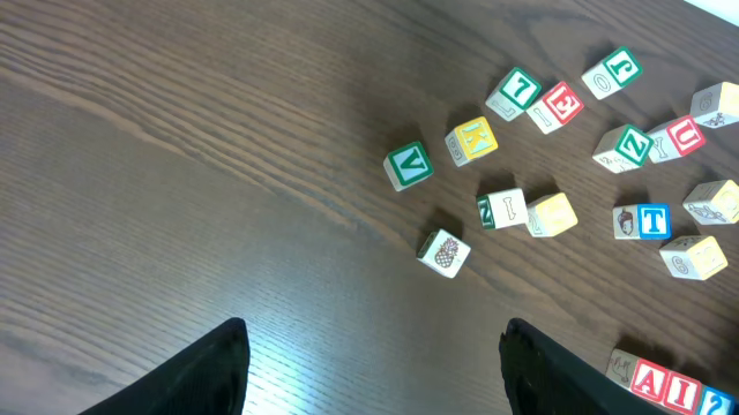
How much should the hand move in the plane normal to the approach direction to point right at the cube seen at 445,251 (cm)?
right 5.9 cm; down 9.4 cm
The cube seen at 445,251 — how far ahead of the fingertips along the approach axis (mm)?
roughly 187 mm
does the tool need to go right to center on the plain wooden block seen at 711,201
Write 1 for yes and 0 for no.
1
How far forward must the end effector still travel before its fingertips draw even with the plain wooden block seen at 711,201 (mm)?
roughly 231 mm
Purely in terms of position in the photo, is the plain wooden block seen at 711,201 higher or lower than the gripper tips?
higher
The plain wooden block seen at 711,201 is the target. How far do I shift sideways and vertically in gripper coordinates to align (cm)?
right 30.4 cm; down 6.9 cm
